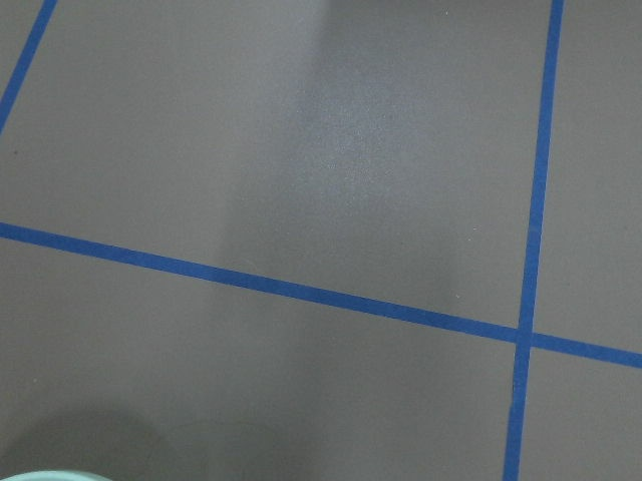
Q1. What's the z-distance of the spot at pixel 25,57 from the camera?
(A) 35.3 cm
(B) 17.4 cm
(C) 8.6 cm
A1. (A)

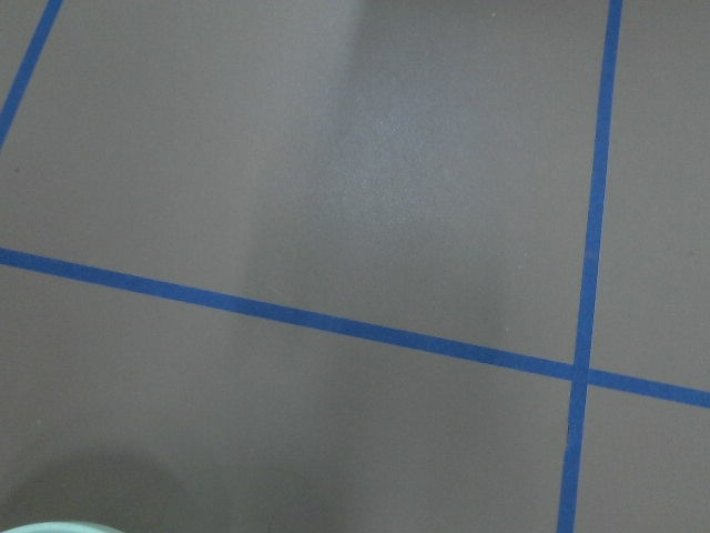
Q2. What's the z-distance of the spot at pixel 478,195 from the camera?
(A) 18.8 cm
(B) 34.7 cm
A2. (B)

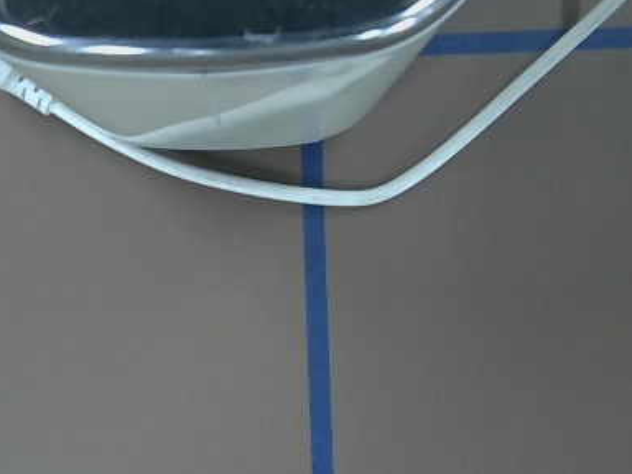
Q3. What's the z-distance of the spot at pixel 107,79 from the camera?
(A) 12.1 cm
(B) 18.6 cm
A3. (B)

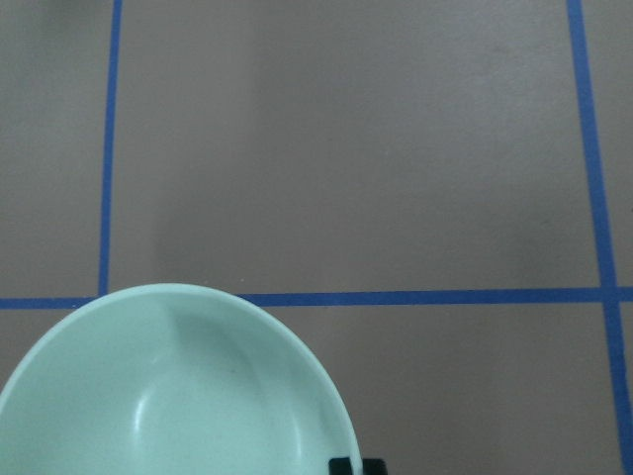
Q4. What's the z-distance of the spot at pixel 324,392 from the camera?
(A) 4.7 cm
(B) 9.2 cm
(C) 18.0 cm
A4. (C)

